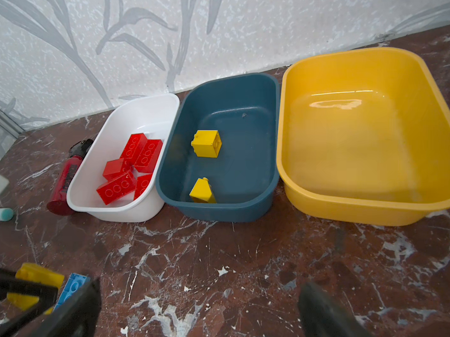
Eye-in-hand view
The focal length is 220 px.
After swapping the yellow lego @ column 207, row 140 with the red lego @ column 122, row 185, is the red lego @ column 122, row 185 on the right or left side of the yellow lego @ column 207, row 140, as seen by the camera?
=> right
To make space for a caption beside the red lego @ column 122, row 185, away from the yellow lego @ column 207, row 140, should the image be padded on the right or left edge?
=> left
Once the picture is rotated 180 degrees, which would have the smaller top-origin y pixel value, the yellow lego @ column 207, row 140 or the small yellow plastic brick @ column 201, row 193?
=> the small yellow plastic brick
